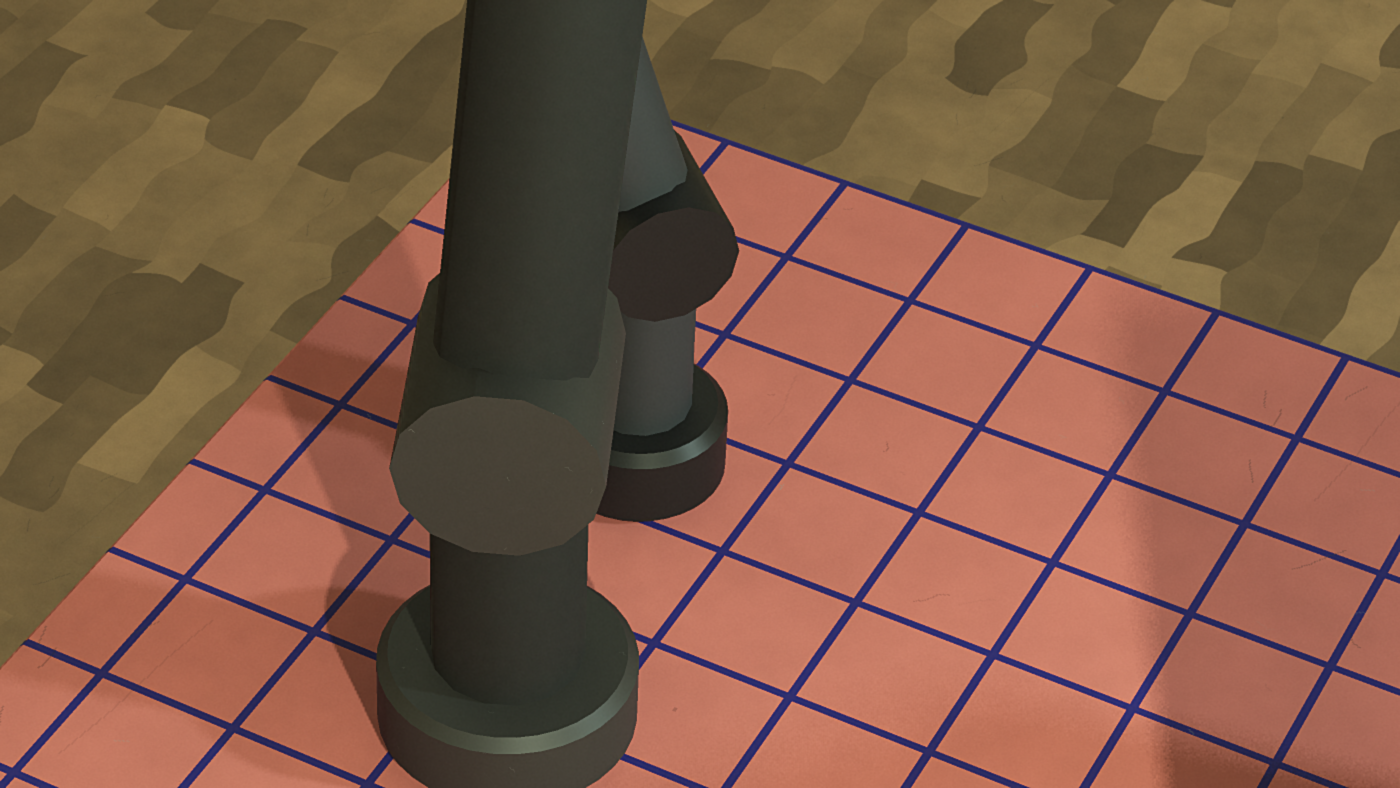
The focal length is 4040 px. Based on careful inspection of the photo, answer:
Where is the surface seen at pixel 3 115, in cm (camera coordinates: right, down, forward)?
(-48.9, -19.6, 283.7)

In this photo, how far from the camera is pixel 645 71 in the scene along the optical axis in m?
1.408

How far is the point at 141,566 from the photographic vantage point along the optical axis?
1.502 metres

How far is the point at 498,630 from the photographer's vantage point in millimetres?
1383

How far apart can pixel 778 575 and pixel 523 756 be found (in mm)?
156

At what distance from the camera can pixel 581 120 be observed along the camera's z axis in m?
1.238

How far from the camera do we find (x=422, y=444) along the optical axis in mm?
1312

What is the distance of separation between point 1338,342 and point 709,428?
49.76 inches

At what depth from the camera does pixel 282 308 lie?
106.06 inches

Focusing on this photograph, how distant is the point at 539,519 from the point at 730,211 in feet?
1.198

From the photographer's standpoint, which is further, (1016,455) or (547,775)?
(1016,455)

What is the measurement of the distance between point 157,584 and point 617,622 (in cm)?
18.0

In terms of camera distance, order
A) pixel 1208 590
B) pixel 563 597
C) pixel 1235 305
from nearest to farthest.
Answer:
pixel 563 597 < pixel 1208 590 < pixel 1235 305

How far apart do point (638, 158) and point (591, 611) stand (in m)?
0.163

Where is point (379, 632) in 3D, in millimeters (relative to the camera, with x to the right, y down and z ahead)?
(-118, 87, 1481)

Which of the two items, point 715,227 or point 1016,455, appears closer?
point 715,227

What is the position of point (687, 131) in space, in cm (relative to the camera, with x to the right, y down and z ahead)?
(-0.5, -11.1, 170.9)

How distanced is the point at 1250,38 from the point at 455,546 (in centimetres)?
169.7

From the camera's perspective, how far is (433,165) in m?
2.814

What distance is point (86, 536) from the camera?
2524 mm

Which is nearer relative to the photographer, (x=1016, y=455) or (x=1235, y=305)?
(x=1016, y=455)

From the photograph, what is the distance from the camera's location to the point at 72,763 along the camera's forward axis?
1.427 metres

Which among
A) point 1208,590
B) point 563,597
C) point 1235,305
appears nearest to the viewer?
point 563,597
